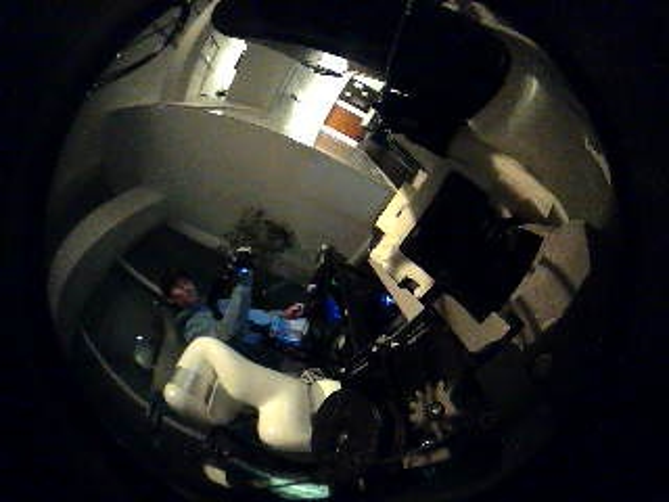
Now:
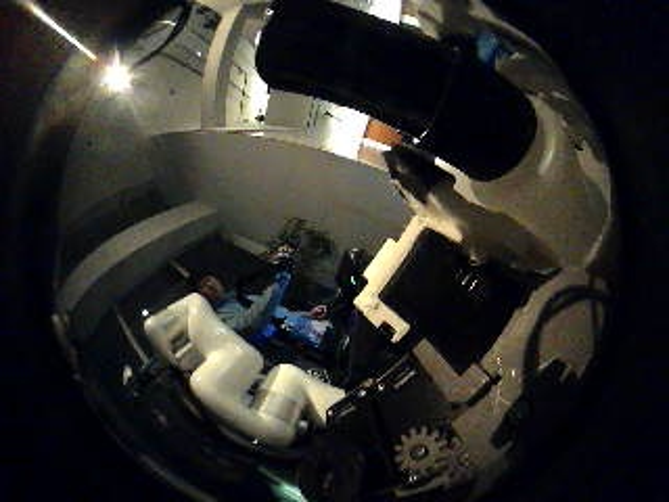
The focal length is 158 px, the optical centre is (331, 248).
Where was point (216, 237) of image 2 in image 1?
[163, 228]
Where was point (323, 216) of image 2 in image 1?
[282, 206]
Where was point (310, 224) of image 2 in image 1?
[269, 214]
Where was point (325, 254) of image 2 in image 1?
[285, 246]
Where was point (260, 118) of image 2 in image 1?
[221, 93]
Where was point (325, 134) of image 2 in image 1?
[287, 118]
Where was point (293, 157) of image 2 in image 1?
[259, 143]
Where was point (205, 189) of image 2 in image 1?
[156, 172]
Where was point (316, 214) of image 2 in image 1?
[275, 203]
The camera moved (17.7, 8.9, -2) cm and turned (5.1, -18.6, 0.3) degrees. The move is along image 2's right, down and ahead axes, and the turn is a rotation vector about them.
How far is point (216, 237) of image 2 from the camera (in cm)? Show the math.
In image 1: (163, 228)
Lens distortion: too large to triangulate
Estimated depth: about 275.0 cm
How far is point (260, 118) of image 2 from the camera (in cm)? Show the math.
In image 1: (221, 93)
Lens distortion: too large to triangulate
Estimated depth: about 383.0 cm
